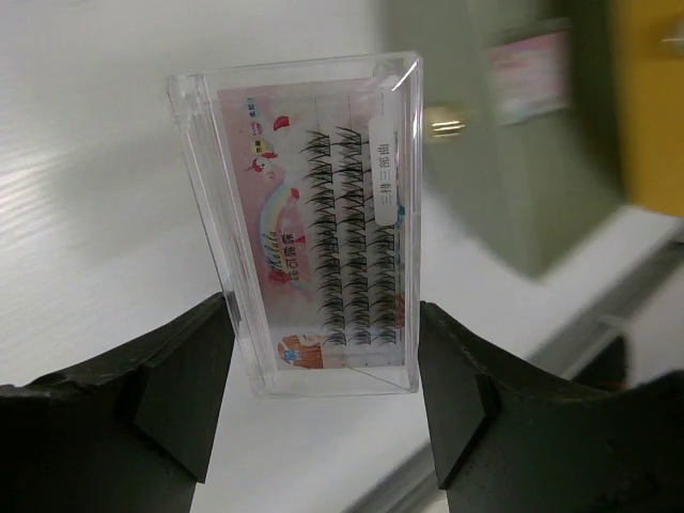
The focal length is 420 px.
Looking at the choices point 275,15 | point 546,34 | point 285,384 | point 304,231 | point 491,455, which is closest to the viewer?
point 491,455

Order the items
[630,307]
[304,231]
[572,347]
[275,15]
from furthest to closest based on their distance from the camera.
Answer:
[630,307], [572,347], [275,15], [304,231]

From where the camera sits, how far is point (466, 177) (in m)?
0.253

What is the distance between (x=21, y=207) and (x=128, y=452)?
6.81 inches

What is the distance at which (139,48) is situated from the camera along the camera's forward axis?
8.04 inches

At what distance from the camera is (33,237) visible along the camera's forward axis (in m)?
0.199

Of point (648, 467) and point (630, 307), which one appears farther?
point (630, 307)

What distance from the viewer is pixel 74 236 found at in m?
0.207

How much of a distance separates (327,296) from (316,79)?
0.067 metres

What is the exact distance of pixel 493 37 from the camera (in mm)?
303

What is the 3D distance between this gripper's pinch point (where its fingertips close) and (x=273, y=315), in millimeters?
18

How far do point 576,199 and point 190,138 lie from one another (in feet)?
0.873

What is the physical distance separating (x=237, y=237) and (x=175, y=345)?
44 millimetres

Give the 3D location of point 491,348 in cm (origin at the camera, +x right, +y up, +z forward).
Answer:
(3.5, -2.1, 9.8)

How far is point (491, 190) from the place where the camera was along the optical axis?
24.1 centimetres

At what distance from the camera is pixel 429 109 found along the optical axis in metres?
0.235

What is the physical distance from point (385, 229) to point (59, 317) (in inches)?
7.16

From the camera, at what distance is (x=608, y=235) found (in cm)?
46.8

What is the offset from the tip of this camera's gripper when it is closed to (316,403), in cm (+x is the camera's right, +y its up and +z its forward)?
(-1.2, -8.8, 15.7)

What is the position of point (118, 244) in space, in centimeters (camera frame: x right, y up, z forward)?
(-11.7, 0.9, 21.8)

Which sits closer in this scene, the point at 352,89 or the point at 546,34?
the point at 352,89

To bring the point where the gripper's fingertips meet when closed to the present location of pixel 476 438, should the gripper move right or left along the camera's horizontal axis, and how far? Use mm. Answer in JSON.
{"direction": "right", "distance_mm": 33}

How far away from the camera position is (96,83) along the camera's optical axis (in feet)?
0.651

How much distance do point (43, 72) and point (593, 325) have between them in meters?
0.553

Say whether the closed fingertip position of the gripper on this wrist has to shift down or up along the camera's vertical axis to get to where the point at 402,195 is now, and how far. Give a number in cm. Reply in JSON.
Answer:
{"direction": "up", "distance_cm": 3.6}

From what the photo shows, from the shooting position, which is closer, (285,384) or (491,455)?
(491,455)

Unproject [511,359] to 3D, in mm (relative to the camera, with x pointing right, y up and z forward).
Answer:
(37, -22, 91)
